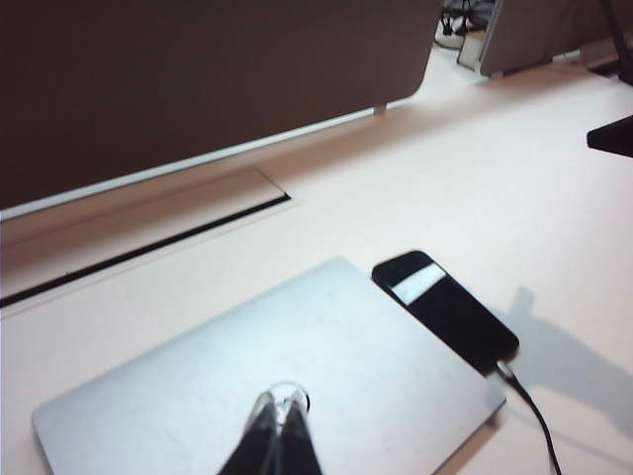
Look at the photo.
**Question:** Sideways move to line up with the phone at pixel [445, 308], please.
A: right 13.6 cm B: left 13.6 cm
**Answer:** A

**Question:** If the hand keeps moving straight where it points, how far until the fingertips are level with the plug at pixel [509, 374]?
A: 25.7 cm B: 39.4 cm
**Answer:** A

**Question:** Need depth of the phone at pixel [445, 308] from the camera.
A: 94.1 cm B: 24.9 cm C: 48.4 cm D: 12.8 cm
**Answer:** C

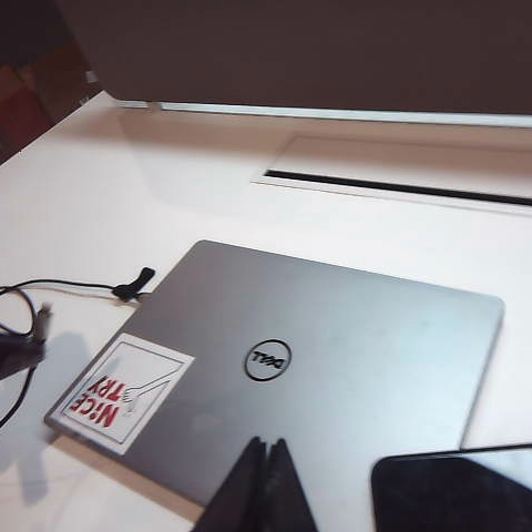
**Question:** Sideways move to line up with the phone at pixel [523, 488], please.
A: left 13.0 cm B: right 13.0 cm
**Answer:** B

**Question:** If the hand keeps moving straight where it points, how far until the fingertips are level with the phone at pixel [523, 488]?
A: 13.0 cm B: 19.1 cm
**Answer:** A

